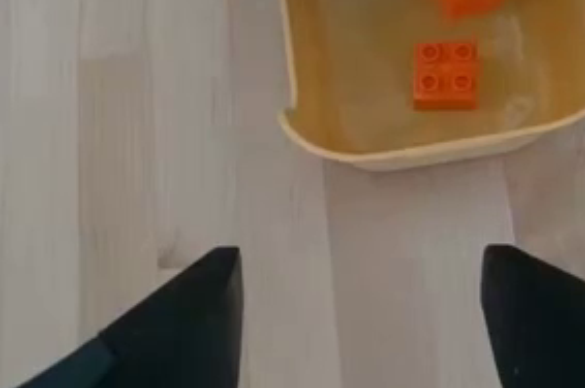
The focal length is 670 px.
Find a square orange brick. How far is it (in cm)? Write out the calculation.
Location: (447, 73)
Edge pixels: (446, 42), (446, 108)
Apparent size = 108 - 42 = 66 px
Physical size ~ 3.5 cm
Distance = focal length * physical size / apparent size = 670 * 3.5 / 66 = 35.5 cm
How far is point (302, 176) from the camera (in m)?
0.365
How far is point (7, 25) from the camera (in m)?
0.422
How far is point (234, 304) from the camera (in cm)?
9.1
